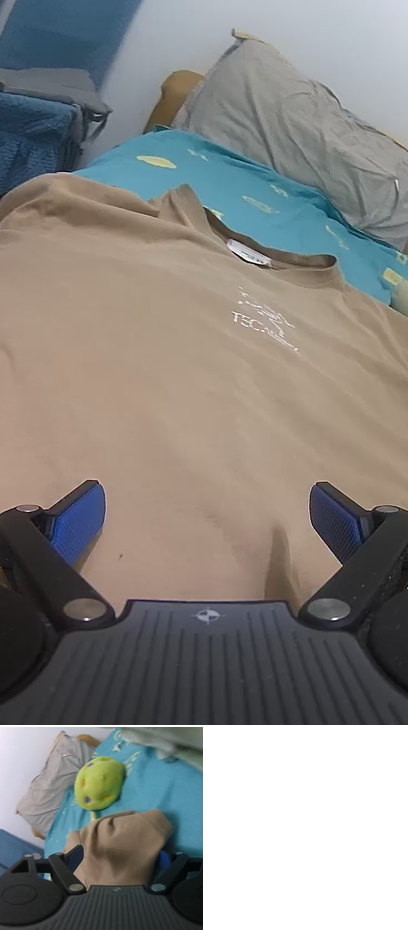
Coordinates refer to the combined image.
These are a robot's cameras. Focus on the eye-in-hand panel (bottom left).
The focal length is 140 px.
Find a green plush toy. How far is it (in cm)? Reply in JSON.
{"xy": [98, 784], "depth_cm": 28.1}
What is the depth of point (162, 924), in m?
0.036
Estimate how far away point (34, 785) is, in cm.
81.2
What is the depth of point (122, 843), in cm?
12.6
